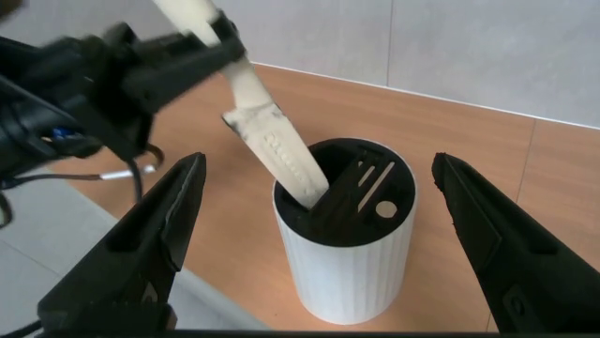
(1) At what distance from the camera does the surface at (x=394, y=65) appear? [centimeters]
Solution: Roughly 73.2 centimetres.
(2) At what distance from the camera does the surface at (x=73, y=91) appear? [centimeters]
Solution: Roughly 18.9 centimetres.
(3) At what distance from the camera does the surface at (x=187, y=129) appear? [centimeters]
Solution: Roughly 81.9 centimetres.
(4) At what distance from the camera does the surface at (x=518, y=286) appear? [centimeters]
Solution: Roughly 7.8 centimetres.
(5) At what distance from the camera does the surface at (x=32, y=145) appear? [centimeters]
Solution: Roughly 21.6 centimetres.
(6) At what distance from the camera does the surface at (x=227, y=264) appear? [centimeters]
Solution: Roughly 50.6 centimetres.
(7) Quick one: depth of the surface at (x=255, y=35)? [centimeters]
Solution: Roughly 91.7 centimetres.
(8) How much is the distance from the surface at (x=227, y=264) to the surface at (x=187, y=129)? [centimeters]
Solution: Roughly 44.6 centimetres.
